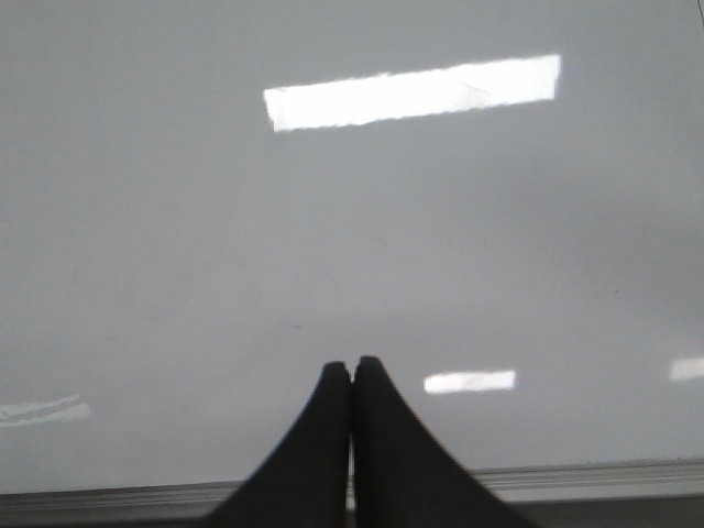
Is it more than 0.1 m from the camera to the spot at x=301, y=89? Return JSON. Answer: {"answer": true}
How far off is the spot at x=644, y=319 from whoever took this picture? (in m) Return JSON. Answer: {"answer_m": 0.308}
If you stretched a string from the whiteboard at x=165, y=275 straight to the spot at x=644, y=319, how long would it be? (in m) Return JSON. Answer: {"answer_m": 0.284}
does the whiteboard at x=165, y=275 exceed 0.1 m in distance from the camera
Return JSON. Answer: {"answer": true}
